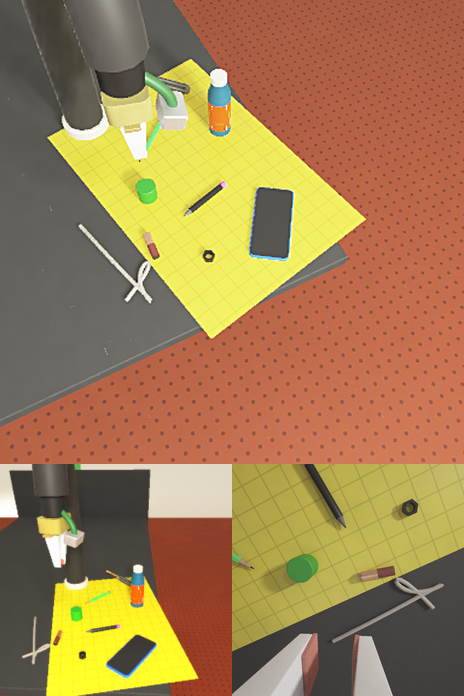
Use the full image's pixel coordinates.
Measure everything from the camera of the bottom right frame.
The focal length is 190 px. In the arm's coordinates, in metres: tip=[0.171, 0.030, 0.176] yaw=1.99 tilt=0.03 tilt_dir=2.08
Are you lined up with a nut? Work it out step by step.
Nut: pixel (415, 507)
Where the gripper would land: (355, 561)
Error right in the picture: about 0.080 m
Error up in the picture: about 0.077 m
Picture right, in the arm's axes = (cos(yaw), sin(yaw)) = (cos(1.99), sin(1.99)) = (-0.407, 0.913)
Picture up, in the arm's axes = (-sin(yaw), cos(yaw)) = (-0.913, -0.407)
Move = error right * picture right + error up * picture up = 0.080 * (-0.407, 0.913) + 0.077 * (-0.913, -0.407) = (-0.103, 0.042) m
Goal = tip + move = (0.171, 0.030) + (-0.103, 0.042) = (0.068, 0.072) m
Distance to move = sqrt((-0.103)^2 + 0.042^2) = 0.111 m
Lined up (within 0.02 m)? 0.111 >= 0.02, so no
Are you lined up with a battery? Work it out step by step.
Battery: pixel (377, 573)
Where the gripper would land: (355, 561)
Error right in the picture: about 0.033 m
Error up in the picture: about -0.015 m
Picture right, in the arm's axes = (cos(yaw), sin(yaw)) = (cos(1.99), sin(1.99)) = (-0.407, 0.913)
Picture up, in the arm's axes = (-sin(yaw), cos(yaw)) = (-0.913, -0.407)
Move = error right * picture right + error up * picture up = 0.033 * (-0.407, 0.913) + (-0.015) * (-0.913, -0.407) = (0.000, 0.036) m
Goal = tip + move = (0.171, 0.030) + (0.000, 0.036) = (0.171, 0.066) m
Distance to move = sqrt(0.000^2 + 0.036^2) = 0.036 m
Lined up (within 0.02 m)? 0.036 >= 0.02, so no
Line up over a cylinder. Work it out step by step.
Cylinder: pixel (302, 568)
Where the gripper would land: (355, 561)
Error right in the picture: about -0.069 m
Error up in the picture: about -0.005 m
Picture right, in the arm's axes = (cos(yaw), sin(yaw)) = (cos(1.99), sin(1.99)) = (-0.407, 0.913)
Picture up, in the arm's axes = (-sin(yaw), cos(yaw)) = (-0.913, -0.407)
Move = error right * picture right + error up * picture up = -0.069 * (-0.407, 0.913) + (-0.005) * (-0.913, -0.407) = (0.033, -0.061) m
Goal = tip + move = (0.171, 0.030) + (0.033, -0.061) = (0.204, -0.031) m
Distance to move = sqrt(0.033^2 + (-0.061)^2) = 0.069 m
Lined up before moving (within 0.02 m)? 0.069 >= 0.02, so no
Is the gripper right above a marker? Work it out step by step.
Marker: pixel (325, 493)
Where the gripper would land: (355, 561)
Error right in the picture: about -0.041 m
Error up in the picture: about 0.093 m
Picture right, in the arm's axes = (cos(yaw), sin(yaw)) = (cos(1.99), sin(1.99)) = (-0.407, 0.913)
Picture up, in the arm's axes = (-sin(yaw), cos(yaw)) = (-0.913, -0.407)
Move = error right * picture right + error up * picture up = -0.041 * (-0.407, 0.913) + 0.093 * (-0.913, -0.407) = (-0.068, -0.075) m
Goal = tip + move = (0.171, 0.030) + (-0.068, -0.075) = (0.103, -0.045) m
Distance to move = sqrt((-0.068)^2 + (-0.075)^2) = 0.101 m
Lined up (within 0.02 m)? 0.101 >= 0.02, so no
